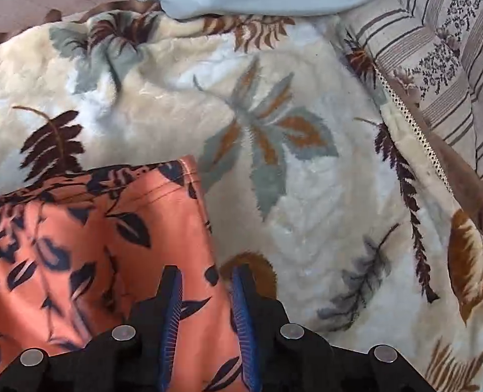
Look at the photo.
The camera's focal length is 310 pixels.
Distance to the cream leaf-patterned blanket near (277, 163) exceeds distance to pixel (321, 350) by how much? Approximately 194 millimetres.
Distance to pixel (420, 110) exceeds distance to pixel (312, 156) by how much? Approximately 122 millimetres.
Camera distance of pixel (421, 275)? Roughly 272 millimetres.
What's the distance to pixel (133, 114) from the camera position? About 248 millimetres from the camera.
